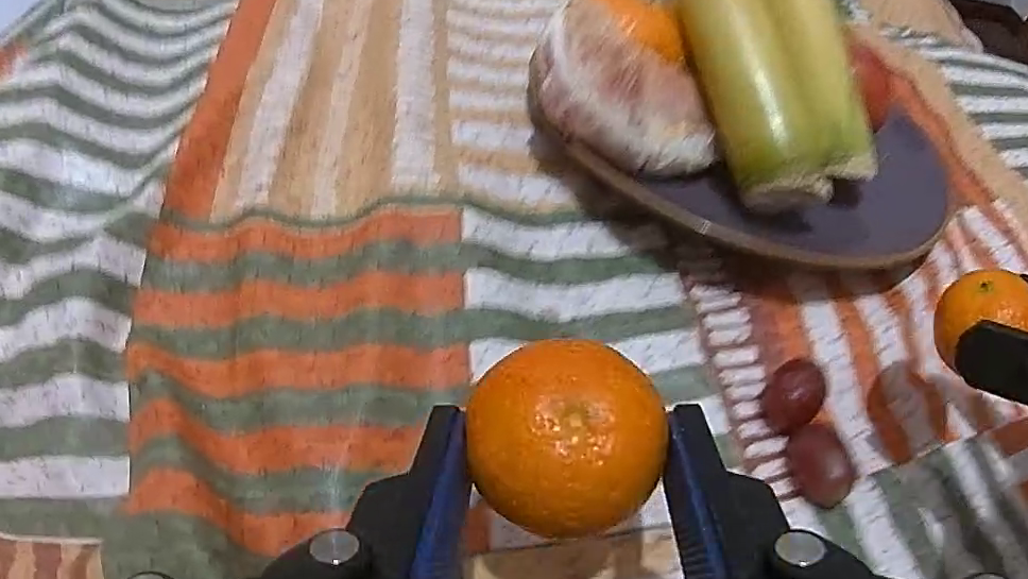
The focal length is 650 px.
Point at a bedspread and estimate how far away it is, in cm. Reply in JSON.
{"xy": [313, 169], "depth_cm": 22.8}
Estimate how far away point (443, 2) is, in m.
0.310
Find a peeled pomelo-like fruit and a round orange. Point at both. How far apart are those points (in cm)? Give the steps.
Peeled pomelo-like fruit: pixel (622, 95), depth ≈ 22.3 cm
Round orange: pixel (568, 438), depth ≈ 10.3 cm
Difference in the image plane ≈ 8.8 cm
Depth difference = 22.3 − 10.3 = 12.0 cm
Straight-line distance = √(difference in the image plane² + depth difference²) = √(8.8² + 12.0²) = 14.9 cm
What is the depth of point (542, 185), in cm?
24.2
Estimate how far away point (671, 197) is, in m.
0.224
